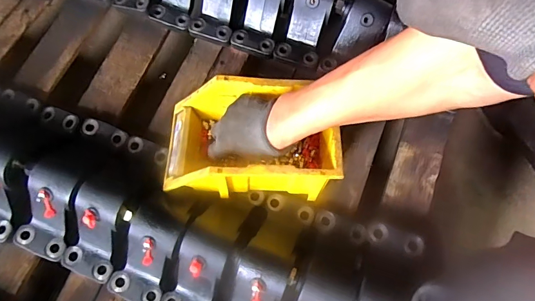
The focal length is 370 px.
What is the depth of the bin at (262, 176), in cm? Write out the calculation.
Opposite edges: (169, 141), (341, 139)
Real size ~ 25.7 cm
Apparent size = sqrt((341 - 169)**2 + (141 - 139)**2) = 172 px
Distance = focal length * real size / apparent size = 370 * 25.7 / 172 = 55.3 cm
